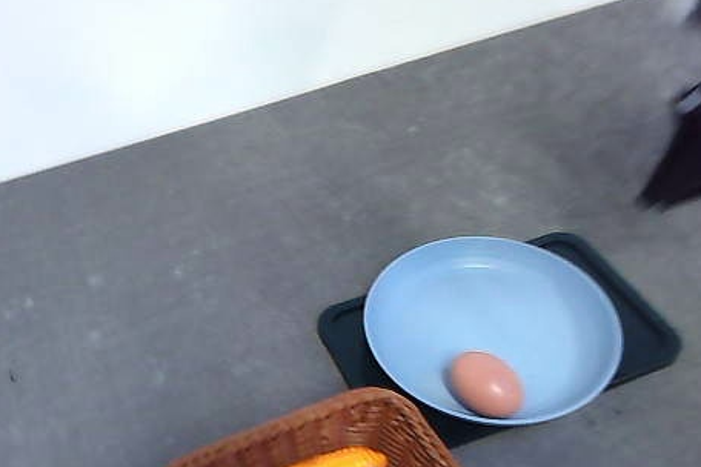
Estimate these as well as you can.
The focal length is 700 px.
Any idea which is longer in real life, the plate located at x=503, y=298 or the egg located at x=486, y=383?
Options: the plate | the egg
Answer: the plate
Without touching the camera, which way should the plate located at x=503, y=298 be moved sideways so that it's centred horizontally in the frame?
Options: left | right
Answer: left
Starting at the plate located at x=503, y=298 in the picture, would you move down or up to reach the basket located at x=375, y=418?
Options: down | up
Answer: down
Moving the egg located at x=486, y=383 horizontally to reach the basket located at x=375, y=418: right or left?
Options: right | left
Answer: left
